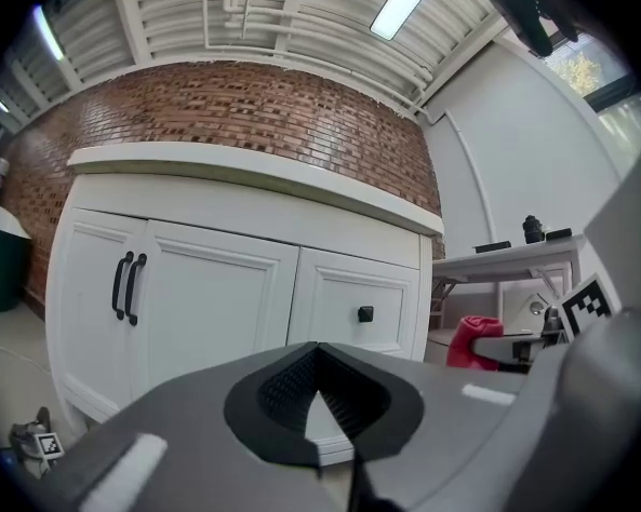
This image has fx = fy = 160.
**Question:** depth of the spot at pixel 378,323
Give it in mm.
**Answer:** About 314 mm

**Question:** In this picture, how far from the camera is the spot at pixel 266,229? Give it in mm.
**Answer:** About 272 mm

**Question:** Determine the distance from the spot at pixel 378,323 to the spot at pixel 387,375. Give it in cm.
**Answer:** About 28.1 cm

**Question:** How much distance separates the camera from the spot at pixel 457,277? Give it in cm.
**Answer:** About 69.1 cm

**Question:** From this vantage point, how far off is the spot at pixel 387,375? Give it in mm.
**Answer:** About 62 mm

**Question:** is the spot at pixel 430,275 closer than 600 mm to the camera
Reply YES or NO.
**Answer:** YES

